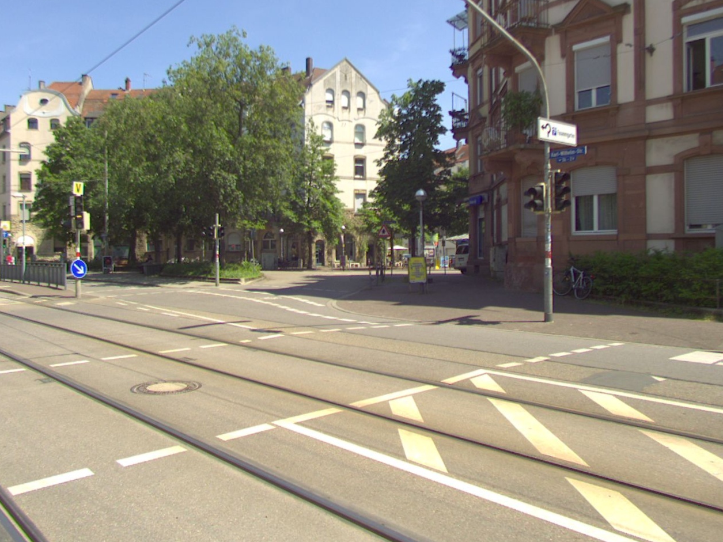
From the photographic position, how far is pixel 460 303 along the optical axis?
17.3 m

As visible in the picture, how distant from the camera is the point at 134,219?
1236 inches

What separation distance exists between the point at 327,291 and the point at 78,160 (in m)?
30.8

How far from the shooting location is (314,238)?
5080 centimetres

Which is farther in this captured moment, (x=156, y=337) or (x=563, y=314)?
(x=563, y=314)

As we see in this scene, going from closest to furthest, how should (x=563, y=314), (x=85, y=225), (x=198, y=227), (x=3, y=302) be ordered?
(x=563, y=314)
(x=3, y=302)
(x=198, y=227)
(x=85, y=225)

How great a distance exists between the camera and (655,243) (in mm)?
16945

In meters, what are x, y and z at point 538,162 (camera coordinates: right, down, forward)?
(5.60, -3.39, 18.74)

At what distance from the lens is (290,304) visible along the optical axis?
1841 centimetres

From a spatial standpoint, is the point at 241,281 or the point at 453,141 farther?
the point at 453,141

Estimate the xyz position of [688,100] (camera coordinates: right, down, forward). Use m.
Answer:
(8.83, -4.52, 16.26)

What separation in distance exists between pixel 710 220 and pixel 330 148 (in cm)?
4423

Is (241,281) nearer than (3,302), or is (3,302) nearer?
(3,302)

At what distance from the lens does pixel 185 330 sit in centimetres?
1120

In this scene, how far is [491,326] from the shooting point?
12844 mm

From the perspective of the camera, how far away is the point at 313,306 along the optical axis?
18.1 meters

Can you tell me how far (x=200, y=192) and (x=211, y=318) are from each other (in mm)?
16603

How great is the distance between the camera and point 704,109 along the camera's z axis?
632 inches

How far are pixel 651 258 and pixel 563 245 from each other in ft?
12.7

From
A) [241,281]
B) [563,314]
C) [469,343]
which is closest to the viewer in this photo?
[469,343]

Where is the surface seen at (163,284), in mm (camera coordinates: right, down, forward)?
(-11064, 720, 31248)

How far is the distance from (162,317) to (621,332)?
9952 millimetres

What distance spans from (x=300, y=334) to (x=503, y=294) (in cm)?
1060
